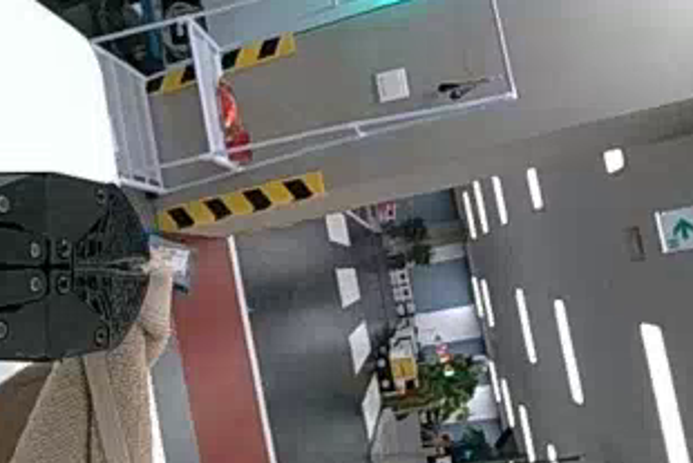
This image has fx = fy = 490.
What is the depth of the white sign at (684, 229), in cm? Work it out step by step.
Actual size ≈ 21.4 cm
Endpoints: (681, 209), (687, 249)
Size in the image = √((687 - 681)² + (249 - 209)²) = 40 px
Distance = focal length · actual size / size in the image = 490 · 21.4 / 40 = 262.1 cm
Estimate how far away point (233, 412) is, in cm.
269.0
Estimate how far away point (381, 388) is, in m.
8.624
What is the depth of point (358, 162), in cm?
200.9
